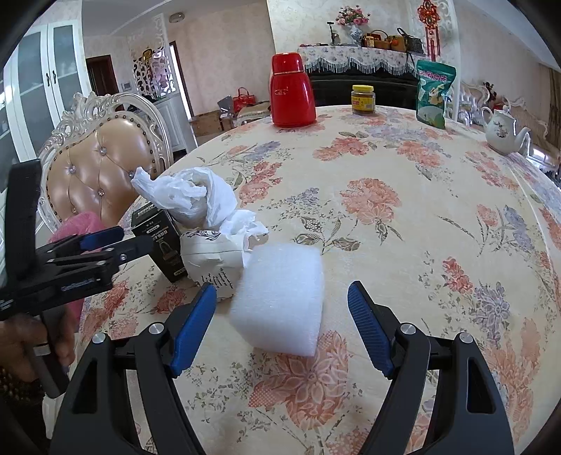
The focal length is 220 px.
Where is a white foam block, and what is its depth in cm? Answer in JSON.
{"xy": [277, 303], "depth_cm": 12.4}
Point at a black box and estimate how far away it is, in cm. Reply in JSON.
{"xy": [153, 222], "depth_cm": 17.6}
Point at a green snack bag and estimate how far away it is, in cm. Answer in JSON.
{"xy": [437, 78], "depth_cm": 43.8}
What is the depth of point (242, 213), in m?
0.244
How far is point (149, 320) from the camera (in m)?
0.187
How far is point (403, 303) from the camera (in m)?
0.168
